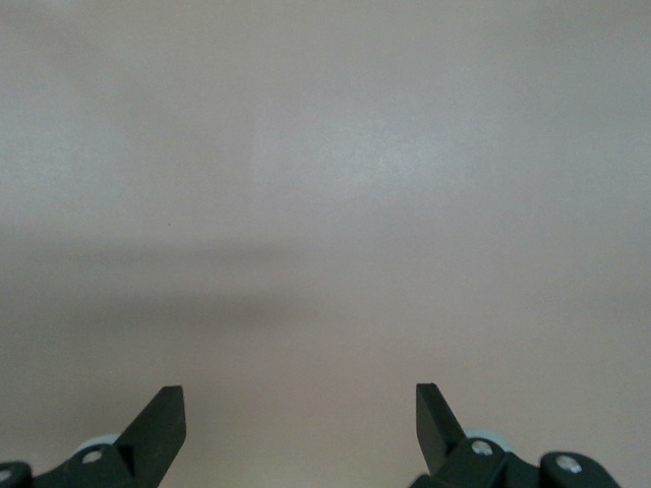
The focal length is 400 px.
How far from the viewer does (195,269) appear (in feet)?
2.035

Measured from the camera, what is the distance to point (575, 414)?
2.241ft

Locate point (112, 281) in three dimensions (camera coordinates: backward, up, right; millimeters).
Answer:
(-616, -56, -339)

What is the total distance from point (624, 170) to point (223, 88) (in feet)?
2.124

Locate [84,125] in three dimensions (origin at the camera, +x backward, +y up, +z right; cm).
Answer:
(-58.5, 18.0, -36.5)

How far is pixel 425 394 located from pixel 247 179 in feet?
1.686

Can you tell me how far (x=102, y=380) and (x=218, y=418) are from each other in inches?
7.76

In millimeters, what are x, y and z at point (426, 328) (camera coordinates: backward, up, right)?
(-651, -138, 163)

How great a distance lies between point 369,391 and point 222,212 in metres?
0.382

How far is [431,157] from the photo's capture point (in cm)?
61.5

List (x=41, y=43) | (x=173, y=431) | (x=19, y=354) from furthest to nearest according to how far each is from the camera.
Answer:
(x=19, y=354), (x=41, y=43), (x=173, y=431)

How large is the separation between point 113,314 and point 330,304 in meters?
0.346

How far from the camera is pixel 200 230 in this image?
613 millimetres

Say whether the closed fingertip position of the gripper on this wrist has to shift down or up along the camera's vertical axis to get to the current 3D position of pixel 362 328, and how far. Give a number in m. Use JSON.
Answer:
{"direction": "down", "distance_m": 0.077}

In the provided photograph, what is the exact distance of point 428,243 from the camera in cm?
63.2

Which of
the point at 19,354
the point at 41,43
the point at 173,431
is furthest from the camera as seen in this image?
the point at 19,354

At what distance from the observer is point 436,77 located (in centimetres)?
60.0

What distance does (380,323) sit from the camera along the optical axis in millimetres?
647

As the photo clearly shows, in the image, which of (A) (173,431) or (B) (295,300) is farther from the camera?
(B) (295,300)

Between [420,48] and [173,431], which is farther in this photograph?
[420,48]

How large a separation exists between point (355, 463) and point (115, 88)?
0.718m

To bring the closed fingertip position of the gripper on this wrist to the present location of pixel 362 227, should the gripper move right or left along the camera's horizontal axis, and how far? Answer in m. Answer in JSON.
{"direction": "right", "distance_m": 0.065}

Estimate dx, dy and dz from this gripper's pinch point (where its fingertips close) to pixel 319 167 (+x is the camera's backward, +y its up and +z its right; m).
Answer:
(-0.446, 0.181, -0.002)

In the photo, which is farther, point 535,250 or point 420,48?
point 535,250

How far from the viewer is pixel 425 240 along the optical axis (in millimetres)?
631

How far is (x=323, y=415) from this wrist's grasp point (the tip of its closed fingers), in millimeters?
549

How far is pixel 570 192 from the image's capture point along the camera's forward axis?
0.632m
